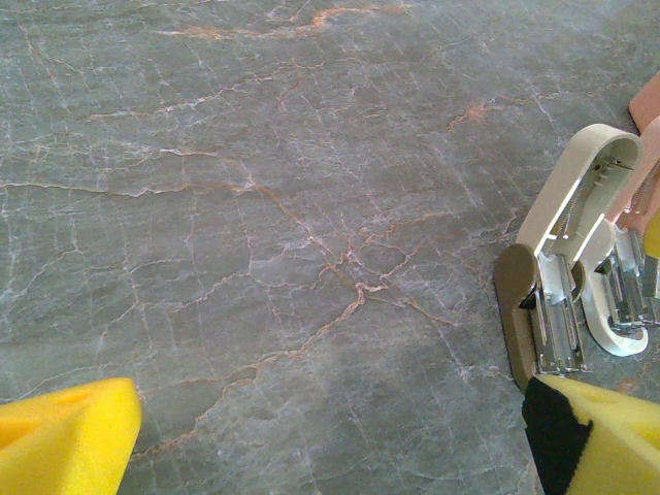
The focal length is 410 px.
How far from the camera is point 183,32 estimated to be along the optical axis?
0.213 meters

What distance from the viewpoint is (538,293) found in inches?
6.68

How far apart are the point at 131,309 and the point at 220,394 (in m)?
0.043

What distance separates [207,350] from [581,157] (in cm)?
15.7

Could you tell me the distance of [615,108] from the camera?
0.304m

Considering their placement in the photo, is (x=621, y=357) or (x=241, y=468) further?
(x=621, y=357)

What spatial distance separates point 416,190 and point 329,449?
0.127 m

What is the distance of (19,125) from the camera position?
162mm

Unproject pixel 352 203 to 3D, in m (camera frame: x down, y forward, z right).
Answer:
(-0.021, 0.189, 0.013)

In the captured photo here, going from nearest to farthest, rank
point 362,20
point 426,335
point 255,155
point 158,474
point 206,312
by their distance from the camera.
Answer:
point 158,474 → point 206,312 → point 426,335 → point 255,155 → point 362,20

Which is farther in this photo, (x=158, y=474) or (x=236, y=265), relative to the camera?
(x=236, y=265)

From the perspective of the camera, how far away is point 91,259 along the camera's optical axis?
0.144 m

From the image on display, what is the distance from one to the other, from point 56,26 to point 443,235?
21.0 cm

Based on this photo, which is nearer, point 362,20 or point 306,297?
point 306,297

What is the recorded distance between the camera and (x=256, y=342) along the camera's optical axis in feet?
0.481

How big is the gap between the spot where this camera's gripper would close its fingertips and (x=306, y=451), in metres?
0.053

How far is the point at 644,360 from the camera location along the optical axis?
19.4cm

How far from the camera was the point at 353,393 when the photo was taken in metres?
0.148

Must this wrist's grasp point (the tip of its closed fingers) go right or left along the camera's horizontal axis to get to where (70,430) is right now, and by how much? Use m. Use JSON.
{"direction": "left", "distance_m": 0.047}

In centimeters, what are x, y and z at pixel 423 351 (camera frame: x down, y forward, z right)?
(4.1, 16.4, 4.0)

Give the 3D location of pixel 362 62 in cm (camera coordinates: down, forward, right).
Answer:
(-11.2, 24.4, 2.3)

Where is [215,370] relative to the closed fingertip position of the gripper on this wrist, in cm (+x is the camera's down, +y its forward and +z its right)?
(0.7, 4.5, -3.9)

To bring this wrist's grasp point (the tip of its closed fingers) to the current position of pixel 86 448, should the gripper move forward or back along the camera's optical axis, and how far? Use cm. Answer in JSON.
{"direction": "back", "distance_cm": 1.7}

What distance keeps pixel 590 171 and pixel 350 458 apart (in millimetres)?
143

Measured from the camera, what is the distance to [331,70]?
9.13 inches

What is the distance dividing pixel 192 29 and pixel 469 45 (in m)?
0.191

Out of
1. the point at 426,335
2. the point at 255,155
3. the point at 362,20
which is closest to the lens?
the point at 426,335
